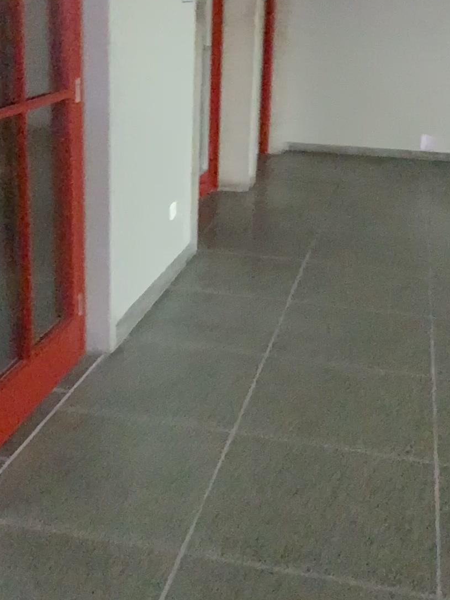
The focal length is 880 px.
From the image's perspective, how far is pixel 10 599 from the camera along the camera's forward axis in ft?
7.46

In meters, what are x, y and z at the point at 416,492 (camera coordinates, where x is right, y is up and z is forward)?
(0.59, -0.59, 2.80)

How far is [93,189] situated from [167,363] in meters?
0.77

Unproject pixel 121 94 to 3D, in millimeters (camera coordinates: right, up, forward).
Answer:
(-431, 859, 3601)

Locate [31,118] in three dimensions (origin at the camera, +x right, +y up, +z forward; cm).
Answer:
(-69, 64, 304)

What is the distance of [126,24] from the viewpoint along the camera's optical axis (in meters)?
3.59

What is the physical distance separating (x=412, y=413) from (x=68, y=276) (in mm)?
1405

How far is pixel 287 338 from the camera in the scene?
154 inches

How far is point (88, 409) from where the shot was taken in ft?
10.6

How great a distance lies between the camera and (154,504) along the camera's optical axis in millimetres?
2686

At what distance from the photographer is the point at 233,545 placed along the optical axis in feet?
8.25

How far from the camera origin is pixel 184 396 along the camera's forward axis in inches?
132

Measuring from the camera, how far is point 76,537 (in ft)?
8.27

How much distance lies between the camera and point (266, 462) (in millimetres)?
2926
